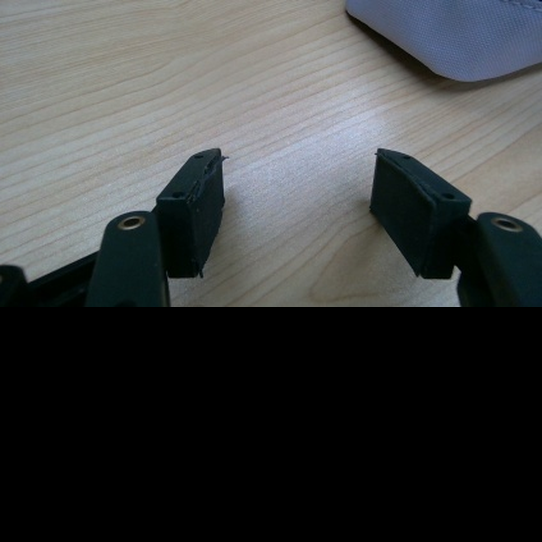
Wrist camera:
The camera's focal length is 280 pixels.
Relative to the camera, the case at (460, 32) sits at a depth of 11 cm.
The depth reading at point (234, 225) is 10 cm.
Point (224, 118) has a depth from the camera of 13 cm.
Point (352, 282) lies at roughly 9 cm from the camera.
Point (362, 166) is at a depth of 12 cm.
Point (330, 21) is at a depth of 16 cm.
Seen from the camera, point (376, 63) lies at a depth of 15 cm.
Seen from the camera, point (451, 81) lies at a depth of 14 cm.
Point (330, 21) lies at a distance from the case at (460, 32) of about 7 cm.
